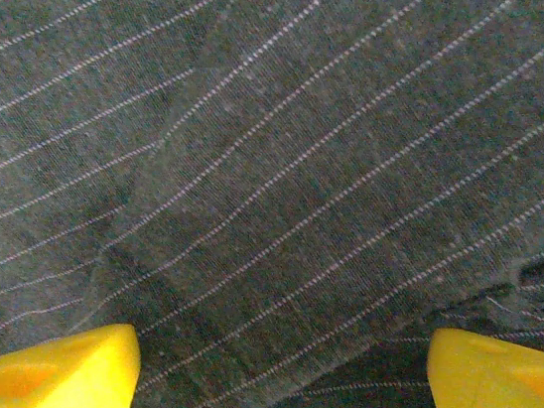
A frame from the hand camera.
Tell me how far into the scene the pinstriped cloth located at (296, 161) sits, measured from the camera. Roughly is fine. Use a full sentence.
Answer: The pinstriped cloth located at (296, 161) sits 89 millimetres from the camera.
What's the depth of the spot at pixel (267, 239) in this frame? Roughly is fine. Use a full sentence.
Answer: The spot at pixel (267, 239) lies at roughly 93 millimetres from the camera.
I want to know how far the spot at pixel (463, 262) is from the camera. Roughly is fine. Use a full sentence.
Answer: From where the picture was taken, the spot at pixel (463, 262) is about 85 millimetres away.
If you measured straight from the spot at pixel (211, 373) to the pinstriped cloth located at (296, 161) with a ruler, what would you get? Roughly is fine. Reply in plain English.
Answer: Straight-line distance, the spot at pixel (211, 373) to the pinstriped cloth located at (296, 161): 57 millimetres.
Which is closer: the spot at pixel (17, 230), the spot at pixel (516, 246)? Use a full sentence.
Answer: Between the spot at pixel (17, 230) and the spot at pixel (516, 246), the one that comes first in depth is the spot at pixel (516, 246).
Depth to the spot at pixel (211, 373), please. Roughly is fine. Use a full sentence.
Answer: The depth of the spot at pixel (211, 373) is 99 millimetres.
